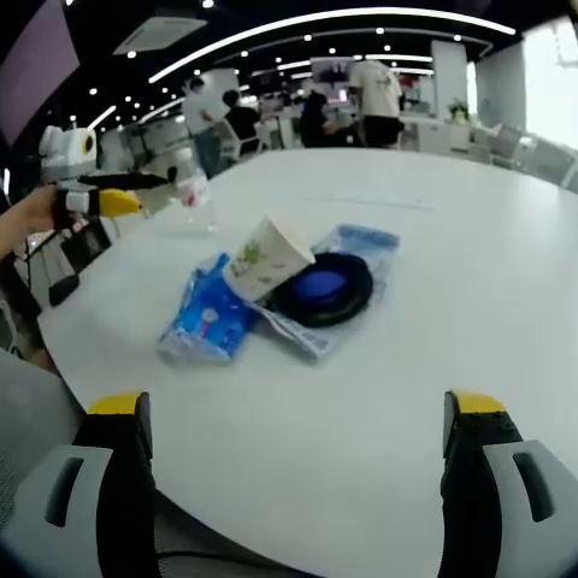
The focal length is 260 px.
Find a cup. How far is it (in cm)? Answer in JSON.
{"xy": [273, 255], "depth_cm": 23.8}
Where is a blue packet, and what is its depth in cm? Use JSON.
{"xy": [207, 331], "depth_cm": 26.0}
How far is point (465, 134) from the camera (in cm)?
202.3
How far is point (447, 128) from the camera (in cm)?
207.2
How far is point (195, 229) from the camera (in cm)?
51.8
